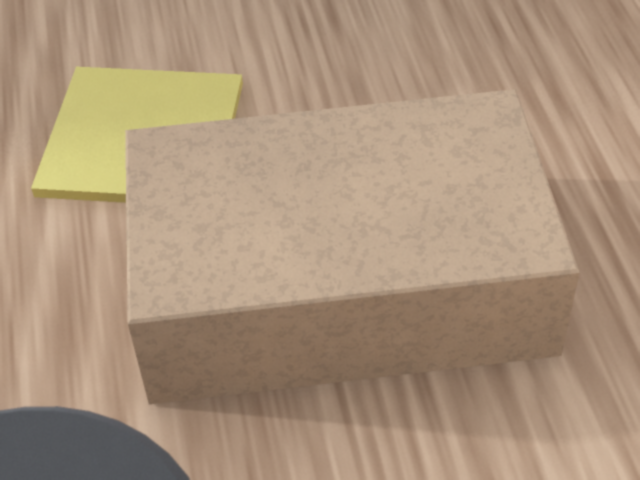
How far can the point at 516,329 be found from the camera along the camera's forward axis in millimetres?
309

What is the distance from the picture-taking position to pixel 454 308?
0.981ft

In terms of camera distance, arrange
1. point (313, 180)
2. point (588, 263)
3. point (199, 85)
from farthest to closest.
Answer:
1. point (199, 85)
2. point (588, 263)
3. point (313, 180)

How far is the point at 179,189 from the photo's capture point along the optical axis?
0.317m

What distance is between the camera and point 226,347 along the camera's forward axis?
300 mm

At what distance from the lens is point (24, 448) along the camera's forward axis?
171 millimetres

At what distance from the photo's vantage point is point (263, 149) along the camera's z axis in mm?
326

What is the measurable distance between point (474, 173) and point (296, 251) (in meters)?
0.055

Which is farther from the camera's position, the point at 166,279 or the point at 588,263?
the point at 588,263

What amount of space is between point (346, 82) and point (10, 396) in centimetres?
15.7

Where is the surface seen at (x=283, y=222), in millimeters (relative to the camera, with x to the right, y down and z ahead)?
(-10, -5, 307)

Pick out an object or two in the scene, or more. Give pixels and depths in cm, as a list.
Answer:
- box [342, 246]: 30.1 cm

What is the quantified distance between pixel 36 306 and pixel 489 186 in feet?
0.445

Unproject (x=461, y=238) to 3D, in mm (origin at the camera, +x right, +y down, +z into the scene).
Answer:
(37, 0, 302)

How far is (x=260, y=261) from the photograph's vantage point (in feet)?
0.980

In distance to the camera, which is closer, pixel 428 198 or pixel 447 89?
pixel 428 198

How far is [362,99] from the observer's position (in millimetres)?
394

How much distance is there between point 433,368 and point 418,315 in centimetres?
2.5
